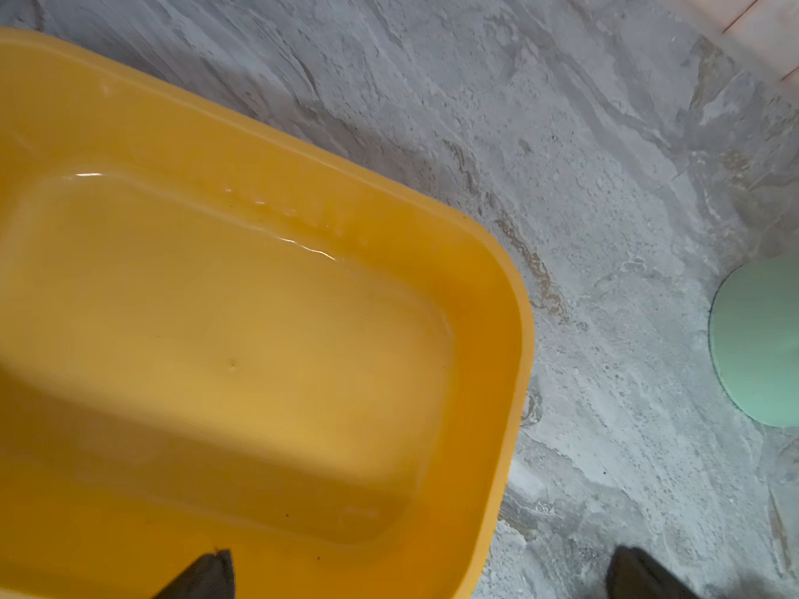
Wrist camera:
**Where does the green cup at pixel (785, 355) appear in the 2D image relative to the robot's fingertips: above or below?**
Above

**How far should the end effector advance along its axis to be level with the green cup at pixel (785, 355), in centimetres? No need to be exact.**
12 centimeters

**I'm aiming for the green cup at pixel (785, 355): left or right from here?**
Right

